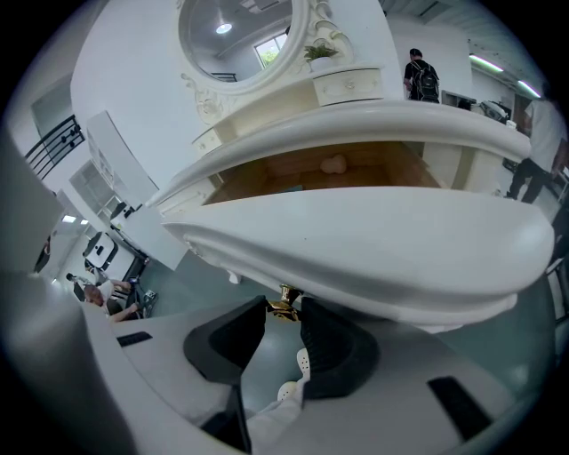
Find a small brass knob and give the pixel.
(x=285, y=300)

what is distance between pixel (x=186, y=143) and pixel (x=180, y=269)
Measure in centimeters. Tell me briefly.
Roughly 127.7 cm in a straight line.

